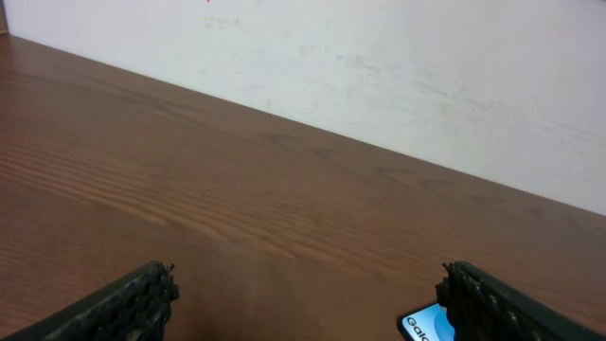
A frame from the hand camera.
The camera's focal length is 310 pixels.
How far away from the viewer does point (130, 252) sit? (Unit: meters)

0.27 meters

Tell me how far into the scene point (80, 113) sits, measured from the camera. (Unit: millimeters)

428 millimeters

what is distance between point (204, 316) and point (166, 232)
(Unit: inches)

4 inches

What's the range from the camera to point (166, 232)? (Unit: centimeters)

30 centimeters

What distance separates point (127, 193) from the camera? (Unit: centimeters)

33 centimeters

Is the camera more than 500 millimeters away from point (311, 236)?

no

